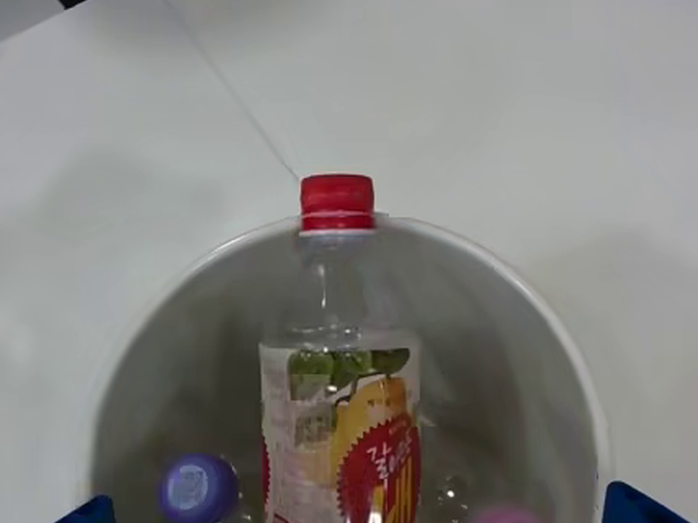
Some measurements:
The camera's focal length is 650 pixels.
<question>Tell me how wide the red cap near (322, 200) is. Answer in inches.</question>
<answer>1.2 inches</answer>
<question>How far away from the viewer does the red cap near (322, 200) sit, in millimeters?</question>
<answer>257 millimeters</answer>
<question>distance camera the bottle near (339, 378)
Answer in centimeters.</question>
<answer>24.4 centimeters</answer>
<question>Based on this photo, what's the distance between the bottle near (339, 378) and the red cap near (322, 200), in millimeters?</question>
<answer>72 millimeters</answer>
